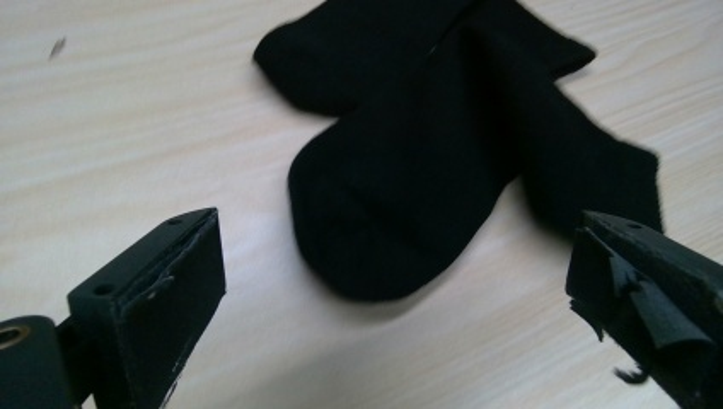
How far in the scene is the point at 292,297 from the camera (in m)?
0.147

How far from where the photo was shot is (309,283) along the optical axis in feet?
0.493

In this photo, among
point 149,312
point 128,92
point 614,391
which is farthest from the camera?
point 128,92

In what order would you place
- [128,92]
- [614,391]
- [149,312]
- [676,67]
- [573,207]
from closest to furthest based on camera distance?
[149,312], [614,391], [573,207], [128,92], [676,67]

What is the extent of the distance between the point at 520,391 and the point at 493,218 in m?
0.071

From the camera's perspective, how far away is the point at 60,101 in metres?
0.186

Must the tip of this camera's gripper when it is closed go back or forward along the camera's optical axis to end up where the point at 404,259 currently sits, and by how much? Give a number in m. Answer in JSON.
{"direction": "forward", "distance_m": 0.040}

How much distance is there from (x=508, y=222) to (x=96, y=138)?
19.9 cm

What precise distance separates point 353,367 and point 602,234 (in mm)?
96

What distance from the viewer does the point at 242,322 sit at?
142 mm

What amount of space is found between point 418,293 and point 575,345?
0.064m

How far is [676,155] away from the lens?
194mm

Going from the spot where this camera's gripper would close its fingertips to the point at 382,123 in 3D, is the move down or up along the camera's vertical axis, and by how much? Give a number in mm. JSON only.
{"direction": "up", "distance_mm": 48}

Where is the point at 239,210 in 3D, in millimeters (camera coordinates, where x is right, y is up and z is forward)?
(-54, -2, 164)

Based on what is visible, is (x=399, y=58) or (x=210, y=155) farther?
(x=399, y=58)

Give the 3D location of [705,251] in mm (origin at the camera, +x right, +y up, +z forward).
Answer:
(156, -21, 167)

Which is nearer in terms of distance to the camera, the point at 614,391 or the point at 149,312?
the point at 149,312

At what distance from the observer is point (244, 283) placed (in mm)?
149

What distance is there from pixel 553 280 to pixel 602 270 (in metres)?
0.086

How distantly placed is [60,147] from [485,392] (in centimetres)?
21.4

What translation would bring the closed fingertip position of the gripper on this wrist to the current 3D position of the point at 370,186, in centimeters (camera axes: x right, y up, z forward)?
(-0.5, 1.6, 5.5)

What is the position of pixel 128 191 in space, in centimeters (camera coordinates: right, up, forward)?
(-10.5, 0.6, 16.5)

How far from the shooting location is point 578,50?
214 mm

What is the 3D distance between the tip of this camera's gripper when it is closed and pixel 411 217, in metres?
0.051

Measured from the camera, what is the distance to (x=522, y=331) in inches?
5.75

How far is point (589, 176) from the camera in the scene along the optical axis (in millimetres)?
168

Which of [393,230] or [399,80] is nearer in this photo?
[393,230]
